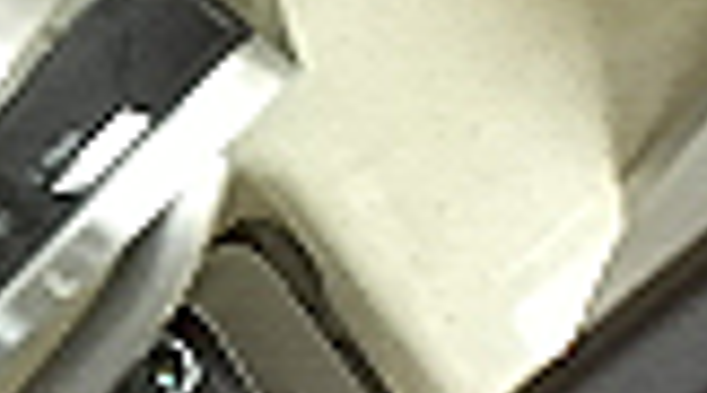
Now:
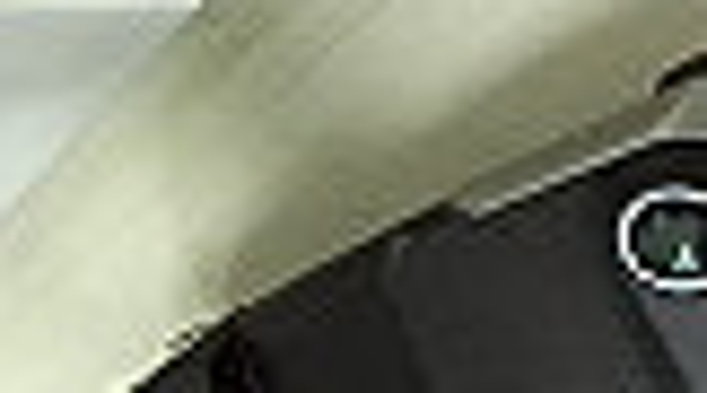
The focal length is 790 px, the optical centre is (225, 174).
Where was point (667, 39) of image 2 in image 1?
[225, 208]
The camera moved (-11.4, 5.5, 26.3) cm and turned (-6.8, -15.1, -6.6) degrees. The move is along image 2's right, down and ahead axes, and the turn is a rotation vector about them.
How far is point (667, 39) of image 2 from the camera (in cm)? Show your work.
Match in image 1: (225, 208)
Lens distortion: small
Without the rotation = (225, 208) rotated by (6.8, 15.1, 6.6) degrees = (440, 125)
Shift in x = 440 - 667 = -227 px
Pixels from centre = 440 - 225 = 215 px
Depth = (focal length * move right - pixels from centre * move ahead) / shift = (790 * (-11.4) - 215 * 26.3) / (-227) = (-9006 - 5654.5) / (-227) = -14660.5 / (-227) = 64.6 cm
